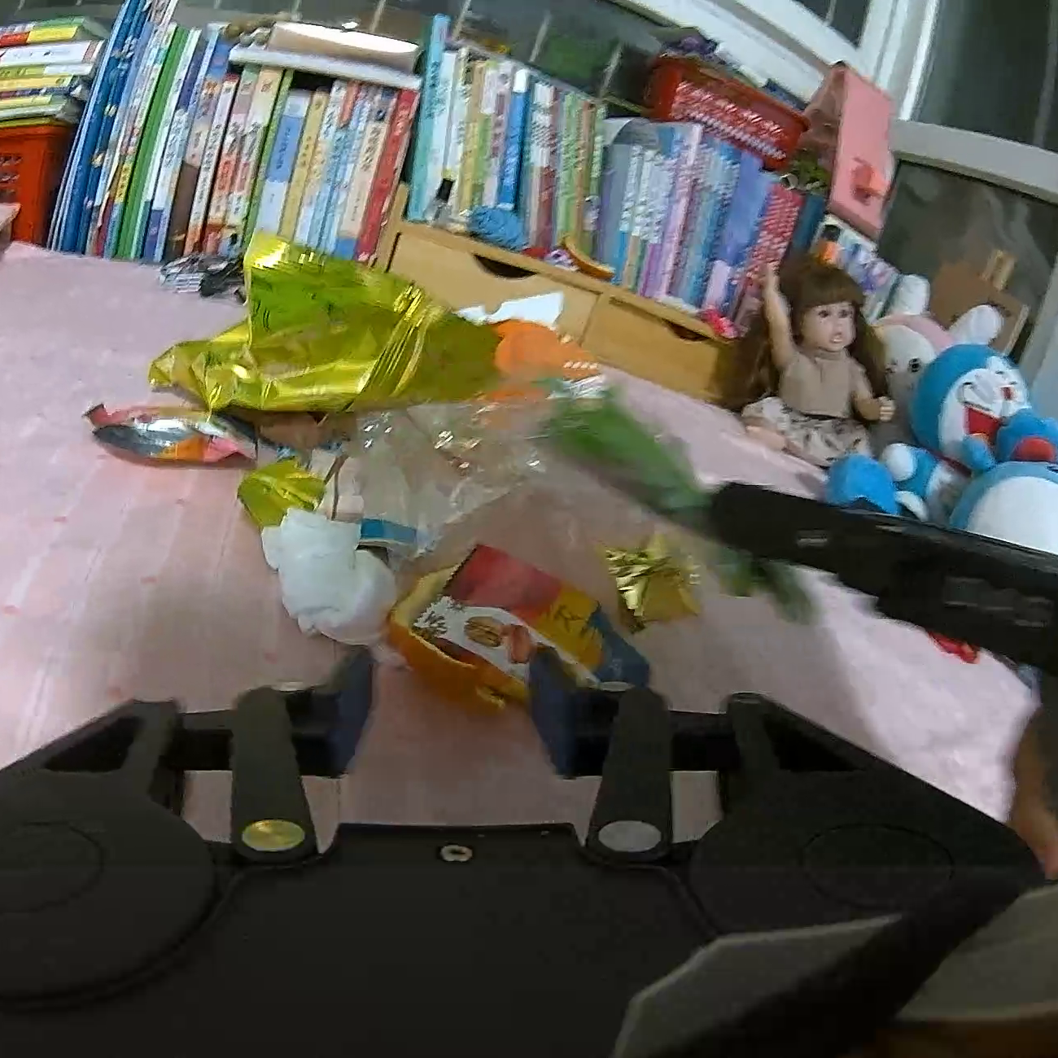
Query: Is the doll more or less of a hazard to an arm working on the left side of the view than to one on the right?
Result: less
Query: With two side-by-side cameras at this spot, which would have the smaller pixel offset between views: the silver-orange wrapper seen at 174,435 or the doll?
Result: the doll
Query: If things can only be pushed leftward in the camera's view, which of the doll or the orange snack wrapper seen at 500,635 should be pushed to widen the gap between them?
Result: the orange snack wrapper
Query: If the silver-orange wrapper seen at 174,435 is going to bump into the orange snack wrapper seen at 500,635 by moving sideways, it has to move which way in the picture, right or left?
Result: right
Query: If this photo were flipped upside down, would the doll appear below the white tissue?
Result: yes
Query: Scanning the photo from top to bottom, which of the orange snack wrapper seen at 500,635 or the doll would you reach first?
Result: the doll
